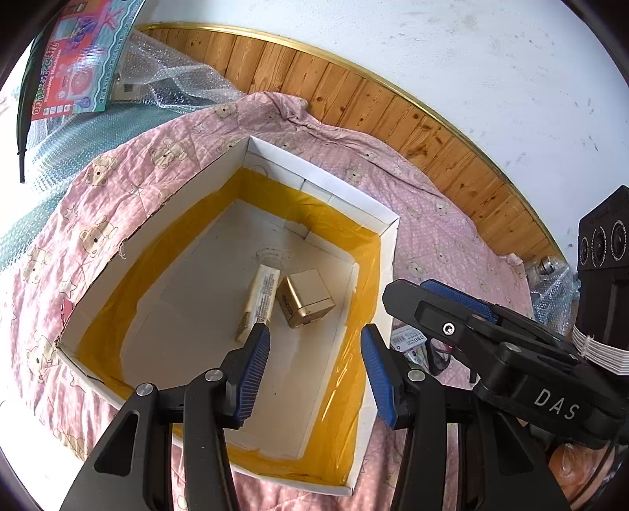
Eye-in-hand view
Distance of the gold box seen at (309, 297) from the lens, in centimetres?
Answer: 26.9
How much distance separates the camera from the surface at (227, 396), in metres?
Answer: 0.072
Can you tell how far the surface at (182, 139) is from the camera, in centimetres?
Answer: 35.1
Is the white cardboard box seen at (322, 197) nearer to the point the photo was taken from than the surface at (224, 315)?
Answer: no
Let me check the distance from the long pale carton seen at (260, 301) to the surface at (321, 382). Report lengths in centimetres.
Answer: 12.6
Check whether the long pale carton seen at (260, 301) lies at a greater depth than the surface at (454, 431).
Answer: no
